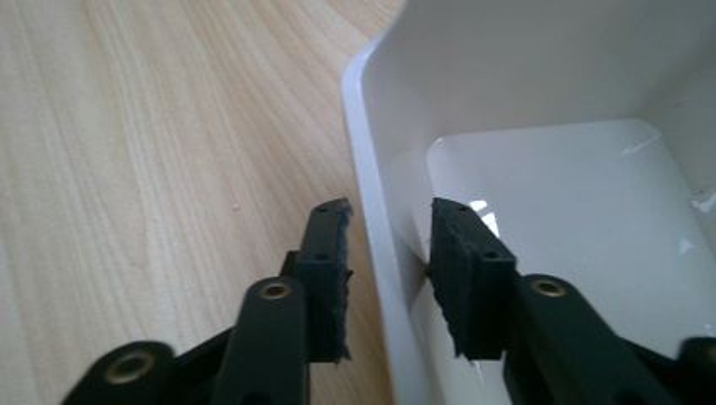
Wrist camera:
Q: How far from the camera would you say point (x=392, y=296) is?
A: 7.5 cm
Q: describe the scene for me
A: A black two-fingered gripper is positioned over the edge of a glossy white container, with one finger on each side of the wall. The container sits on a light wood-grain surface. The part of its inside that's in view looks empty.
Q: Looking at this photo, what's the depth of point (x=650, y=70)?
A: 15.8 cm
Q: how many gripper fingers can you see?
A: Two fingers.
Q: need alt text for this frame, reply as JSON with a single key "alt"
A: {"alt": "Black gripper fingers on either side of the wall of a white plastic-looking bin on a pale wood-grain surface"}
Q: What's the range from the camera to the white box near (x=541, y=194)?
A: 16.6 cm
